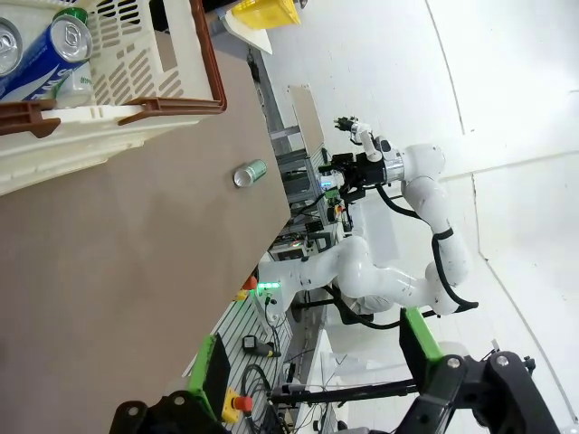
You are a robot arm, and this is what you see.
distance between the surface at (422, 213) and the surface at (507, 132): 4.03 m
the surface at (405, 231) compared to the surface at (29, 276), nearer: The surface at (29, 276)
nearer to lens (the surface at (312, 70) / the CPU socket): Not visible
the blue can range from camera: 0.19 m
